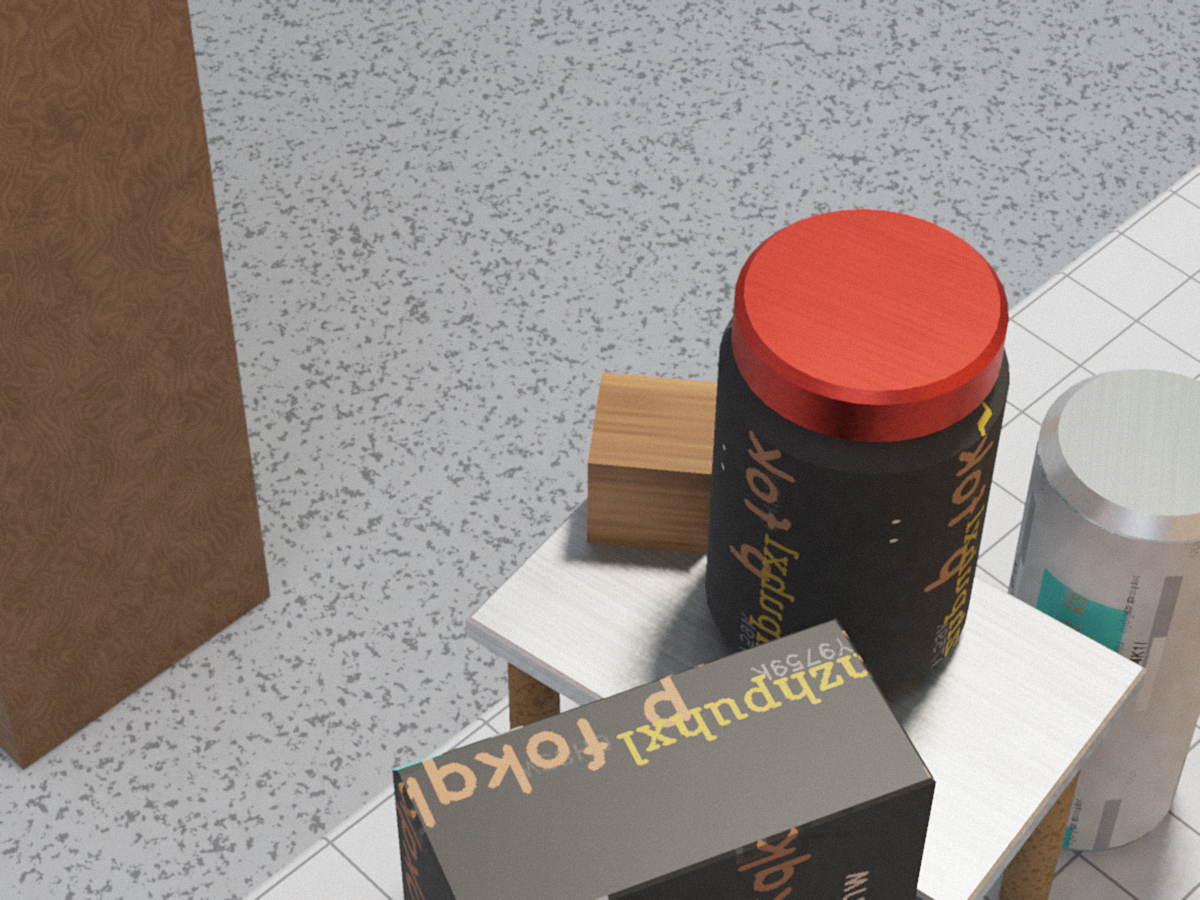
Q: Can you tell if the cube at (651, 463) is more than 100 cm away from the camera? Reply YES or NO.
A: NO.
Q: Can you tell if the jar at (856, 437) is more than 70 cm away from the camera? Reply YES or NO.
A: NO.
Q: Can you tell if the can at (1122, 578) is more than 30 cm away from the camera? Reply YES or NO.
A: YES.
Q: Can you tell if the surface at (567, 504) is more than 100 cm away from the camera? Reply YES or NO.
A: YES.
